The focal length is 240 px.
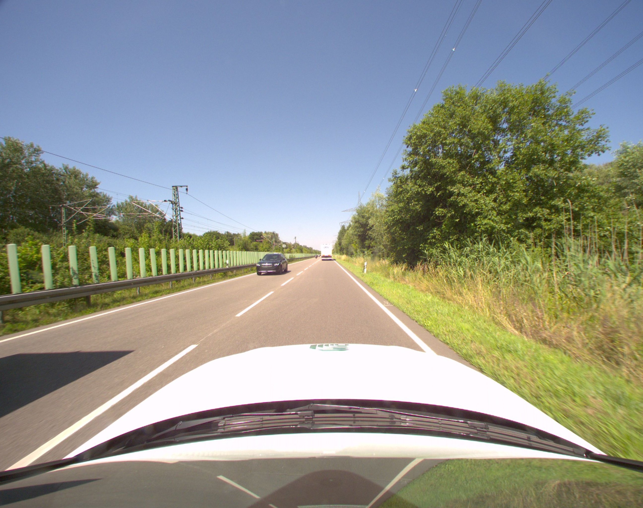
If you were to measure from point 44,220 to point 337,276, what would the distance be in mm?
13908

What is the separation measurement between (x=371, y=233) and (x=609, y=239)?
878 inches

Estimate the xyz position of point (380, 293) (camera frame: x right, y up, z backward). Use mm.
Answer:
(2013, -1500, -8871)

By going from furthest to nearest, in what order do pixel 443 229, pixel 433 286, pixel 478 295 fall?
pixel 443 229, pixel 433 286, pixel 478 295

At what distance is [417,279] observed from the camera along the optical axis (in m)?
10.7

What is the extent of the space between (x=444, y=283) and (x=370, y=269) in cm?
1270

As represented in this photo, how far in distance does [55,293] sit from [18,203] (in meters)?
1.24

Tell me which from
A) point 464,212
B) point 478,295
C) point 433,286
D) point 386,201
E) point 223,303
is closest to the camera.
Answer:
point 478,295

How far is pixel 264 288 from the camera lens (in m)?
11.1

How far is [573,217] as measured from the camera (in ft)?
29.4

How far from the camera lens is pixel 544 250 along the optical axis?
826 cm

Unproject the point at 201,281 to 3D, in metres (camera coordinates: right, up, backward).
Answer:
(-7.29, -1.68, -14.08)

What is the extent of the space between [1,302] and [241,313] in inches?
152

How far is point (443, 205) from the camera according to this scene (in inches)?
515

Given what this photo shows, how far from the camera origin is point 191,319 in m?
5.78

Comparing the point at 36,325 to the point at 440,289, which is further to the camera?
the point at 440,289

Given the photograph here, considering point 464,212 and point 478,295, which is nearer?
point 478,295

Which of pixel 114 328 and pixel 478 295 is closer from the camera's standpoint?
pixel 114 328

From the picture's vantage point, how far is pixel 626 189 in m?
13.3

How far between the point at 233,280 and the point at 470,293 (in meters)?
13.0

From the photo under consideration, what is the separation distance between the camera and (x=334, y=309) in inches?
261

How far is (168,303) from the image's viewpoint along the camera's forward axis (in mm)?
7932

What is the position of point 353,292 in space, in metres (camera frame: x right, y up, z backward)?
(1.11, -1.55, -9.58)
